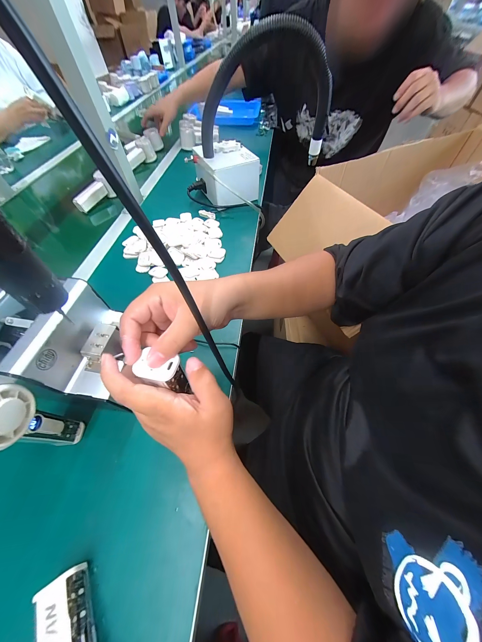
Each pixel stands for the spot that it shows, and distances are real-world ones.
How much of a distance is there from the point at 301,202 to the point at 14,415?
1.908ft

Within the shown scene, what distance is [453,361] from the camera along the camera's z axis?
0.162m

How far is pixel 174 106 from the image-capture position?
802mm

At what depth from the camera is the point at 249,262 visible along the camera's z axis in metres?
0.500

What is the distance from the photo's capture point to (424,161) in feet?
1.845

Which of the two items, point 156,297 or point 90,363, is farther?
point 90,363

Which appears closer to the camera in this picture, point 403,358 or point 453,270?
point 453,270

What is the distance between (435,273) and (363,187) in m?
0.512

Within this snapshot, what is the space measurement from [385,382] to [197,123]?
108.6cm

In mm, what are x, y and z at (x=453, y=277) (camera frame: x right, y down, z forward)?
(182, -37, 184)

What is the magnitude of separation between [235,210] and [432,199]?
21.25 inches

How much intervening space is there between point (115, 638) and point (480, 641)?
288mm

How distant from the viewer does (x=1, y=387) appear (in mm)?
198

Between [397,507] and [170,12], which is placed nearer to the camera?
[397,507]

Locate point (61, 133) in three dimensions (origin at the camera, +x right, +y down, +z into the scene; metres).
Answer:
(-0.816, -0.855, 0.977)

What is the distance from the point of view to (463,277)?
0.176m

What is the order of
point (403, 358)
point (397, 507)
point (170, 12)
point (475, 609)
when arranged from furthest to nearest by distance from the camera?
point (170, 12) > point (403, 358) > point (397, 507) > point (475, 609)

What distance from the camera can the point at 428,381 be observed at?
18.0 centimetres

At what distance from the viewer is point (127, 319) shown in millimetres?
195

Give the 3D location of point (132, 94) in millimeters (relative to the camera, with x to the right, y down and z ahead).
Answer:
(-636, -1328, 1254)

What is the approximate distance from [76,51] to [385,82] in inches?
26.76

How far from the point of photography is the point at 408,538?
5.89 inches

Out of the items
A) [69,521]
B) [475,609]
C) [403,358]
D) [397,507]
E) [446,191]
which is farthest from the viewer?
[446,191]
